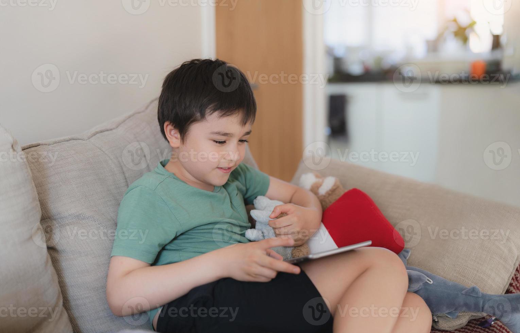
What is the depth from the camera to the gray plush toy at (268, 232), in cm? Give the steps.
Edge pixels: (249, 214), (308, 246)
Actual size across the line of sight ≈ 15.8 cm
Apparent size = √((308 - 249)² + (246 - 214)²) = 67 px
Focal length ≈ 440 px
Distance = focal length × actual size / apparent size = 440 × 15.8 / 67 = 103.8 cm
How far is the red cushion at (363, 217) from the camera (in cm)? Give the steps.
Edge pixels: (347, 190), (398, 253)
Actual size across the line of sight ≈ 20.4 cm
Apparent size = √((398 - 347)² + (253 - 190)²) = 81 px
Distance = focal length × actual size / apparent size = 440 × 20.4 / 81 = 110.8 cm
